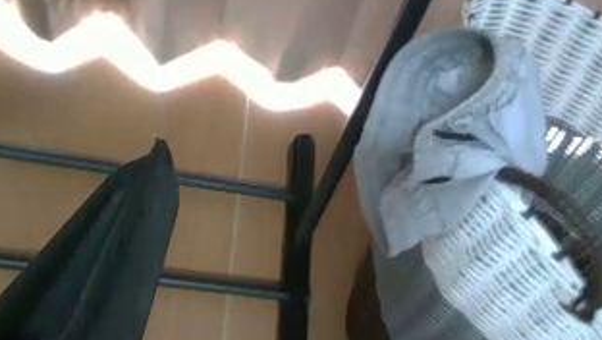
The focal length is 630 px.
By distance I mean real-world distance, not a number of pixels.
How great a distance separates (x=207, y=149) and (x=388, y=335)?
36.0 cm

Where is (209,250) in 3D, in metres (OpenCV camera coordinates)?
(-0.115, 0.103, 0.810)

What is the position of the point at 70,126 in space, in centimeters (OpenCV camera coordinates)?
(-29.6, -5.5, 84.1)

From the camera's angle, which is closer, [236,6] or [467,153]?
[467,153]

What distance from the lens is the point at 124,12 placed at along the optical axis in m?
0.94

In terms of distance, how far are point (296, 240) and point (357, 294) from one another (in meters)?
0.11

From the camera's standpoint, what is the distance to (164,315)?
0.76m

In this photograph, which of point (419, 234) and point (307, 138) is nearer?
point (419, 234)

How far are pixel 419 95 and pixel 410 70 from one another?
0.02 meters

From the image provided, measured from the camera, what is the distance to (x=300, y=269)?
832mm

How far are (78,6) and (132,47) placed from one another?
0.09 metres

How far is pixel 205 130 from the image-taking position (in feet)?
2.92

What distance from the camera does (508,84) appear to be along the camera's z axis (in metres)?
0.43

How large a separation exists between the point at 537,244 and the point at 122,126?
58.4 cm

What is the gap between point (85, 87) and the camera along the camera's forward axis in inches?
34.39

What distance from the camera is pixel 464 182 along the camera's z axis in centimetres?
47.5

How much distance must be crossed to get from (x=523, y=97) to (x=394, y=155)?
0.363ft

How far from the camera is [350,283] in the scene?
0.86 meters

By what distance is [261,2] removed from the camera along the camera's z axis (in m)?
0.96

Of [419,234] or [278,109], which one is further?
[278,109]

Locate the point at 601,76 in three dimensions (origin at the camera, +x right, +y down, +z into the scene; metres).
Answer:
(0.345, -0.108, 0.691)
